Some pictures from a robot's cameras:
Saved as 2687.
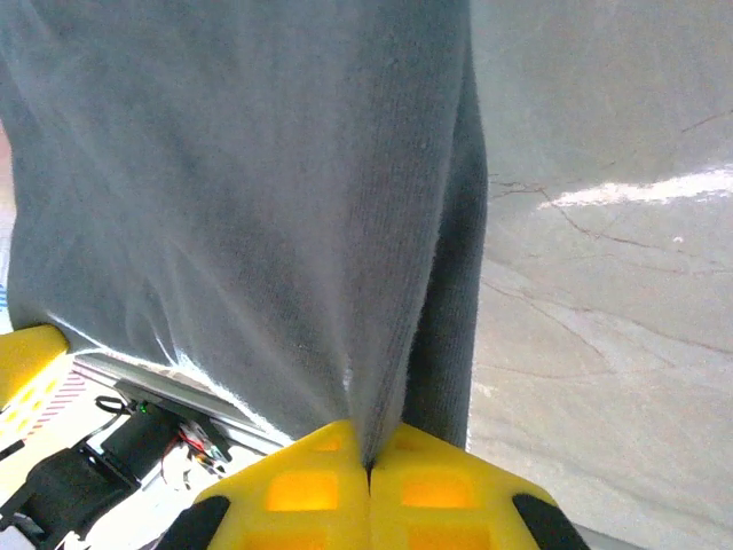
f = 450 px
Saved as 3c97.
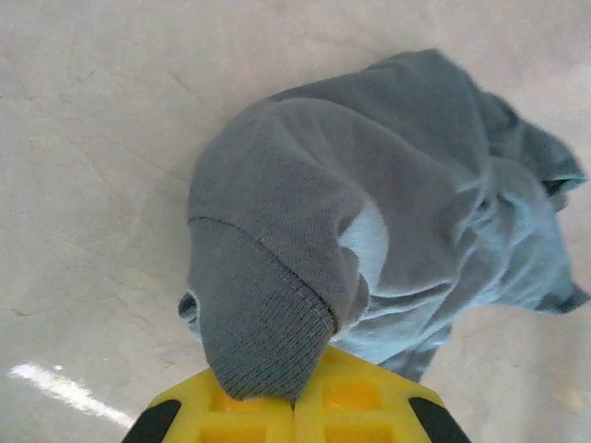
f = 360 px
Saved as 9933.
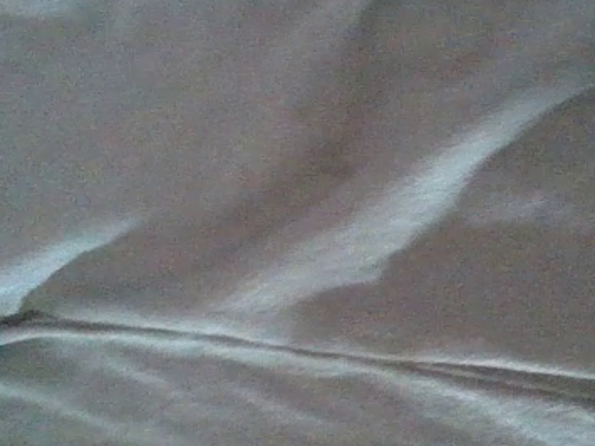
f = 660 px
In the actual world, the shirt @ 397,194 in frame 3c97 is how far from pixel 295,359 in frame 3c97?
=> 152 millimetres
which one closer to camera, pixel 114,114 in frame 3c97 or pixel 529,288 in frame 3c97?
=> Pixel 114,114 in frame 3c97
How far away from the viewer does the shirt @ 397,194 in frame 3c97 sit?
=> 205 millimetres
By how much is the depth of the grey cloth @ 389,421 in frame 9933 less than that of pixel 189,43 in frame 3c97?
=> 36 millimetres
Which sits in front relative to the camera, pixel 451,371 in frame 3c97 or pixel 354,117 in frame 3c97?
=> Pixel 354,117 in frame 3c97
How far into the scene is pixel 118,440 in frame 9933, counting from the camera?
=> 258 millimetres
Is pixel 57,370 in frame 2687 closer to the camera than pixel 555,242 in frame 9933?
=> No
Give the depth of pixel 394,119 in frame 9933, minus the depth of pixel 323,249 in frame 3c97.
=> 82 millimetres
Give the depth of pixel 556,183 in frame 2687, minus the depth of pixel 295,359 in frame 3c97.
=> 37 millimetres
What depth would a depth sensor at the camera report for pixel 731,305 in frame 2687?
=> 104 millimetres
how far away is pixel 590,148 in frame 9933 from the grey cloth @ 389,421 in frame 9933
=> 95 millimetres
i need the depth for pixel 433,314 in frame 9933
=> 172 millimetres
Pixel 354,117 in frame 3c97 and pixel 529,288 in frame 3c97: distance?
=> 288 millimetres
